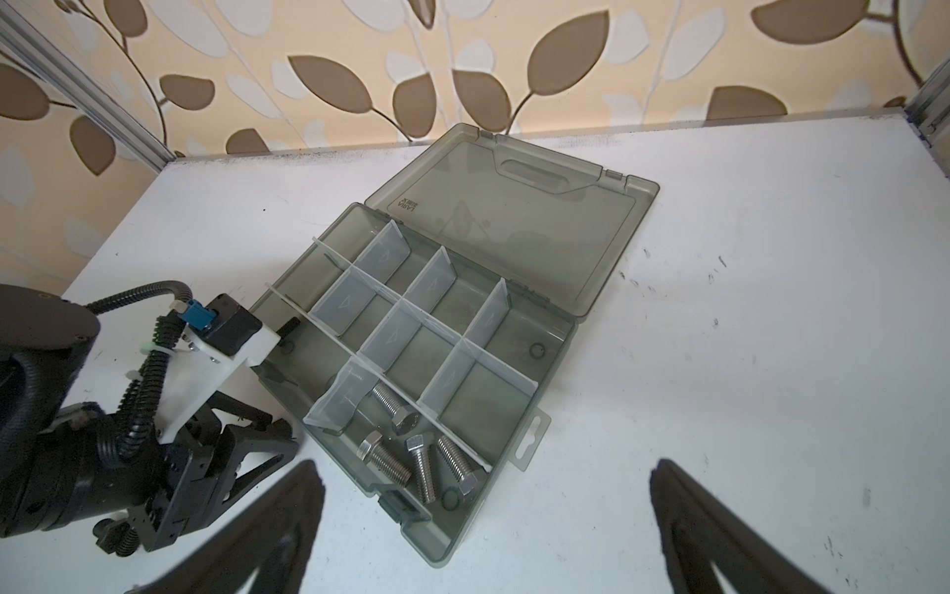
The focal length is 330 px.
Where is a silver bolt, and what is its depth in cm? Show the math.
Pixel: (371, 452)
Opposite edges: (363, 441), (411, 473)
Span in pixels = sqrt((411 - 363)**2 + (473 - 441)**2) = 58 px
Physical span ~ 4.8 cm
Depth = focal length * physical span / span in pixels = 330 * 4.8 / 58 = 27.3 cm
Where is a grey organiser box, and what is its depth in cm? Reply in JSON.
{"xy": [440, 293], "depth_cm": 36.2}
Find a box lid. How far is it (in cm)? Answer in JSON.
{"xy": [542, 217], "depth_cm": 40.0}
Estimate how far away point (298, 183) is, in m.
0.52
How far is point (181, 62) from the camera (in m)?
0.49
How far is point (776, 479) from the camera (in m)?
0.25
